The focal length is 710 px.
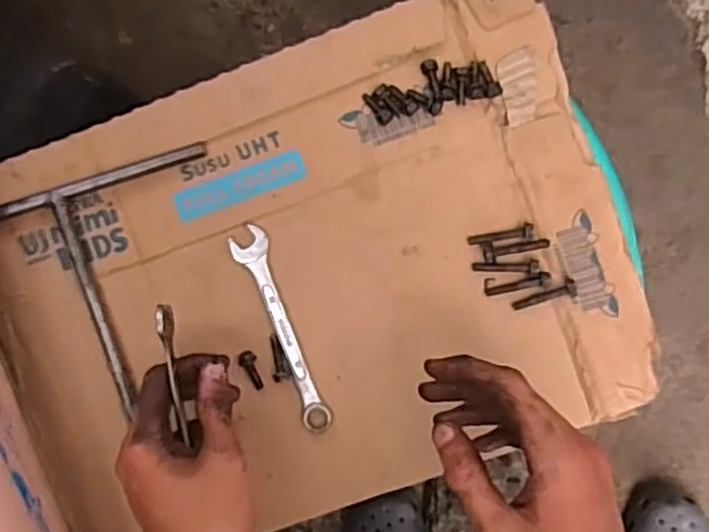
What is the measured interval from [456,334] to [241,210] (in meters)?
0.160

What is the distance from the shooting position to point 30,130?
52.1 centimetres

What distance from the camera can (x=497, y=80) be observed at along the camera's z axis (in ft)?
1.456

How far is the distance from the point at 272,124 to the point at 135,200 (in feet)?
0.331

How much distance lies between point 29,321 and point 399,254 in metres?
0.239

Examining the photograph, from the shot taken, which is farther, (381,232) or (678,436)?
(678,436)

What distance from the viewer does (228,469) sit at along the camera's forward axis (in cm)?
37.4

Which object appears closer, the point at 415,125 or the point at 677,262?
the point at 415,125

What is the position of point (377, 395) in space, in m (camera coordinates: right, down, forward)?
(0.015, 0.085, 0.470)

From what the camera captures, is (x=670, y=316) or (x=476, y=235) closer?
(x=476, y=235)

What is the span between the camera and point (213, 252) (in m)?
0.462

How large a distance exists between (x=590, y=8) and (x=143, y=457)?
30.76 inches

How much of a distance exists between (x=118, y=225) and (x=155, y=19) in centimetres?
54.8

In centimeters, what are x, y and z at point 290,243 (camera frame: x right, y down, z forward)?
(-4.1, -1.5, 46.0)

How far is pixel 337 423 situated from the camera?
471 mm

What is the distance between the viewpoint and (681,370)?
0.925m

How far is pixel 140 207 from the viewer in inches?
17.90

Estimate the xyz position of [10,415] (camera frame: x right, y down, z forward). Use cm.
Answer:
(-19.1, 8.3, 38.8)

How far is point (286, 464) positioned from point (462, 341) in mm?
142

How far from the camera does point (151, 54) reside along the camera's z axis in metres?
0.918

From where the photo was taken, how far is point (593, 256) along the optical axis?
0.452 m
